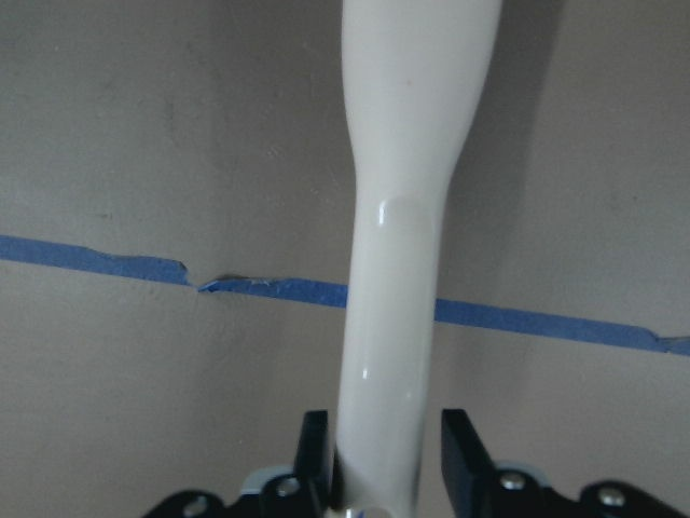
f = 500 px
Prompt: Depth reading at the surface at (584, 168)? Report lengths in cm.
Response: 18.0

Prompt: 33 cm: is the surface at (537, 194) farther than that from the camera?
Response: No.

Prompt: Does the surface at (26, 303) or the surface at (5, 57) sit farther from the camera?
Response: surface at (26, 303)

Prompt: Range to the surface at (141, 364)? Report lengths in cm.
Response: 20.8

Prompt: How far back from the lens is the surface at (537, 217)? Report lengths in cm.
Response: 18.6

